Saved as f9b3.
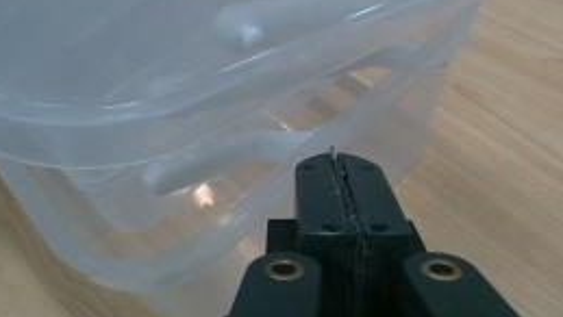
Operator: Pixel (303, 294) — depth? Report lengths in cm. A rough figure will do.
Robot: 7 centimetres.
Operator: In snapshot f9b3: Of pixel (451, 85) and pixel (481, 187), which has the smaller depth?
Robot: Pixel (481, 187).
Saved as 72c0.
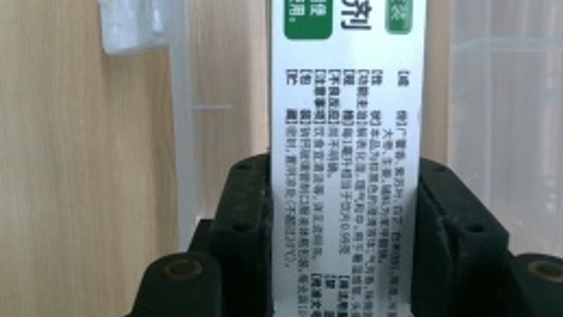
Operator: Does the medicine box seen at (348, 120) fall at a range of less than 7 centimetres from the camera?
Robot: No.
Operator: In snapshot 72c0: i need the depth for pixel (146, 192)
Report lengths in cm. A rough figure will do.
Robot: 29 centimetres.
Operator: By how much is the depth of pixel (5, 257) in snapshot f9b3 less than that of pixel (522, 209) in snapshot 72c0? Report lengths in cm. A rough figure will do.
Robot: 8 centimetres.
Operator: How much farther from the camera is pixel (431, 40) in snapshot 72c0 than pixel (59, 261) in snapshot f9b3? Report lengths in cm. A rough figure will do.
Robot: 6 centimetres.
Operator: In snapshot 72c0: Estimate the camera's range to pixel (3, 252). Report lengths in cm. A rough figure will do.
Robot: 28 centimetres.
